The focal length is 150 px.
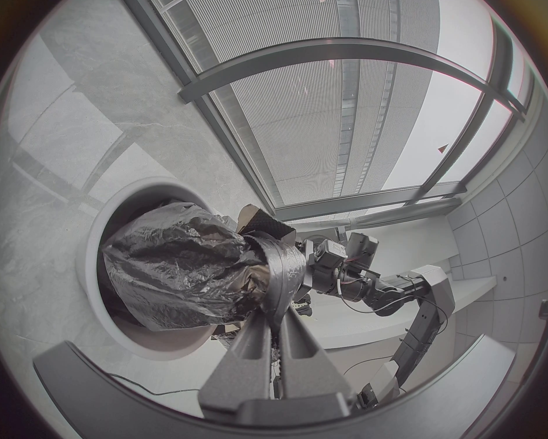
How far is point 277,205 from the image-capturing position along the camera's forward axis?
4.889ft

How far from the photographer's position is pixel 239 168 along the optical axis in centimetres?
91.1

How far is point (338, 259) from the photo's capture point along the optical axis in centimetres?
21.5

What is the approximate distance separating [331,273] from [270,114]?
747 millimetres

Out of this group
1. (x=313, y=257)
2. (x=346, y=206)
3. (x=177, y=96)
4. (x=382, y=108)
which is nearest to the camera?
(x=313, y=257)

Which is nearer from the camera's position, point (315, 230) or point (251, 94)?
point (251, 94)

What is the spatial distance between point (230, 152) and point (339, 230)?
50.38 inches

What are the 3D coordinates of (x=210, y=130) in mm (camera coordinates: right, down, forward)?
(-304, -427, 630)

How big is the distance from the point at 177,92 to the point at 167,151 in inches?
10.70

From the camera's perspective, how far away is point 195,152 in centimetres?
52.0

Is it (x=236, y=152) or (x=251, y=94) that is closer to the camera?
(x=251, y=94)

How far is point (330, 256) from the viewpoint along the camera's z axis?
214mm

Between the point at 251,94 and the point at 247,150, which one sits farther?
the point at 247,150

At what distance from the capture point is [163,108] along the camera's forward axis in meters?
0.355

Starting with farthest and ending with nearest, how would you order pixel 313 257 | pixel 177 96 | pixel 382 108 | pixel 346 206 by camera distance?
pixel 346 206 > pixel 382 108 > pixel 177 96 > pixel 313 257

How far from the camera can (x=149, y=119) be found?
31.0 cm

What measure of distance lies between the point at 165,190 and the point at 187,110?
560mm

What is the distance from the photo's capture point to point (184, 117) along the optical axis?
0.459m

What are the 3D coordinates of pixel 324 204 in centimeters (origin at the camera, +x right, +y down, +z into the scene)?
(53.5, -16.2, 153.8)

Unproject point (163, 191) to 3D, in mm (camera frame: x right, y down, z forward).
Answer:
(-126, -32, 148)

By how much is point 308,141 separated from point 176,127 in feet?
2.252

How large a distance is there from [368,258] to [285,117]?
2.415ft

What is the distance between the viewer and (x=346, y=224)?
1.667 metres
